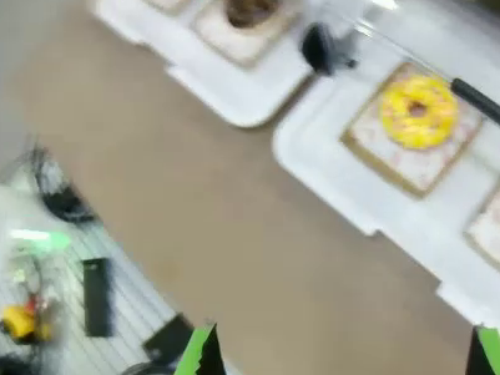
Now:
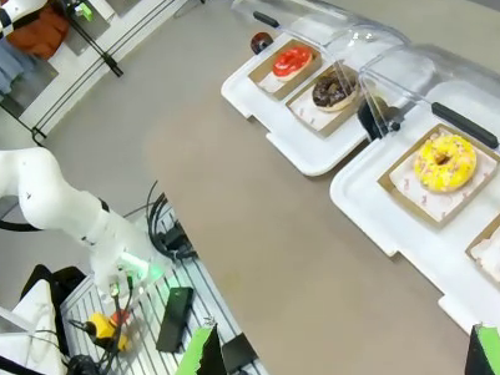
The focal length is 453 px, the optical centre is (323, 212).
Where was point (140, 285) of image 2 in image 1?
[46, 260]
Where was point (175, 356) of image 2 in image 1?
[109, 341]
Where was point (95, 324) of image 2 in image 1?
[12, 320]
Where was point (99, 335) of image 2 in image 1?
[20, 334]
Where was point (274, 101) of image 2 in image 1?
[172, 20]
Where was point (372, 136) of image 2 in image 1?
[318, 73]
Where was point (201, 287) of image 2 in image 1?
[119, 257]
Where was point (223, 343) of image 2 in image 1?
[162, 320]
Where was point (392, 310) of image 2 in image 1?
[377, 297]
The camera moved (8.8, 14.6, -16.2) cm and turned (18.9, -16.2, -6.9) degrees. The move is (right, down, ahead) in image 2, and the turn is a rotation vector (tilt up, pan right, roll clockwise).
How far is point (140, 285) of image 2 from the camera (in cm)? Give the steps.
Same point in image 1: (46, 260)
Lens distortion: too large to triangulate
Depth ≈ 103.1 cm
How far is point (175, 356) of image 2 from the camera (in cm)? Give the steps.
Same point in image 1: (109, 341)
Lens distortion: too large to triangulate
Depth ≈ 89.5 cm
